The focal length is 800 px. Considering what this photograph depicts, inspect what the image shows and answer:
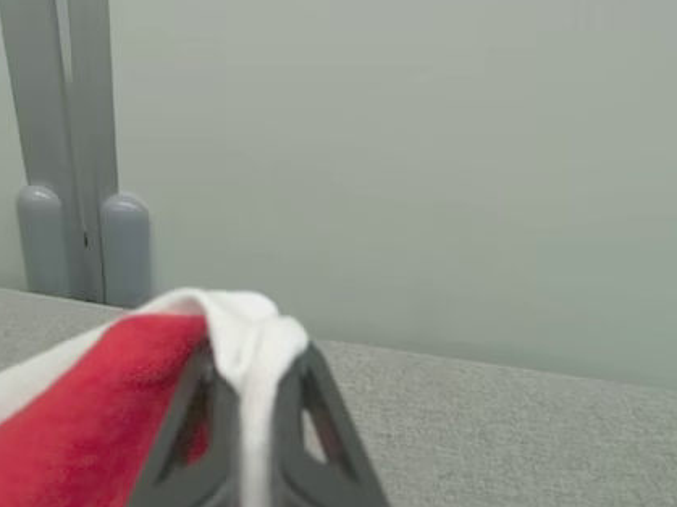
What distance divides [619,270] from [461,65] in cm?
20.6

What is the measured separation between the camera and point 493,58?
539mm

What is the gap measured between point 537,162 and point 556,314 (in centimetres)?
14.1

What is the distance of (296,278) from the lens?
2.167 feet

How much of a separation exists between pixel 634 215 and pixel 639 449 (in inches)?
11.96

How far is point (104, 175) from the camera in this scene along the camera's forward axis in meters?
0.62

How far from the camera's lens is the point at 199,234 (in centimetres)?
64.4

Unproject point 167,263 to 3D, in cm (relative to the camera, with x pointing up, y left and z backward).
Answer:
(-1.0, 14.4, -66.6)

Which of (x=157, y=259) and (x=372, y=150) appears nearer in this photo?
(x=372, y=150)

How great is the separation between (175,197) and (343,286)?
155 mm

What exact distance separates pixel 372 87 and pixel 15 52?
0.26 metres

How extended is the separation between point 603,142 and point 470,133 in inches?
3.42

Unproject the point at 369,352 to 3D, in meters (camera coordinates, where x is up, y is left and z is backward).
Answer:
(-0.045, -0.014, -0.359)

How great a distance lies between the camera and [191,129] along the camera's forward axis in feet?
1.92

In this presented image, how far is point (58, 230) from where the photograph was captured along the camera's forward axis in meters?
0.64

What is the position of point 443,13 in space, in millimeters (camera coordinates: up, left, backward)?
(149, -65, -522)

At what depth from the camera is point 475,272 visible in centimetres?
64.2

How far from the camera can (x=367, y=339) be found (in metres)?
0.69

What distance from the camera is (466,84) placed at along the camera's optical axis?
1.803ft
